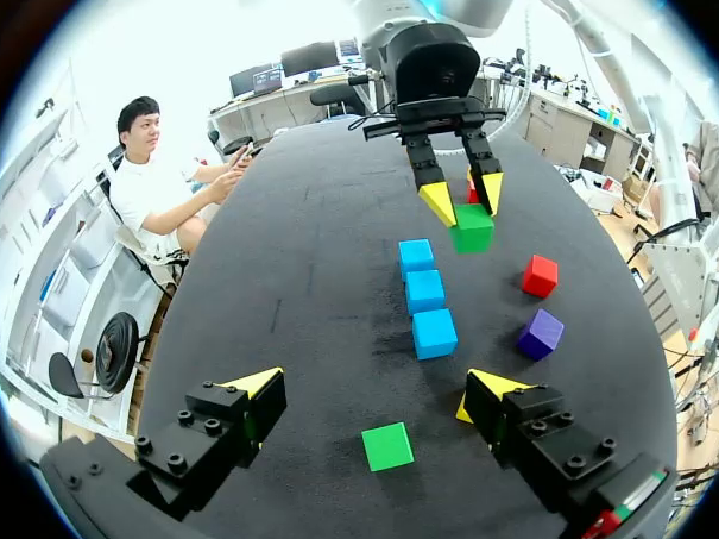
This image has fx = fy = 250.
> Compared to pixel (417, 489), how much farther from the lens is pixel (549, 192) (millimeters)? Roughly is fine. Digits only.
201
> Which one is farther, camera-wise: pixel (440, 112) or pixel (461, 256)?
pixel (461, 256)
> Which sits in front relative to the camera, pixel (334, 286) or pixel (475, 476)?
pixel (475, 476)
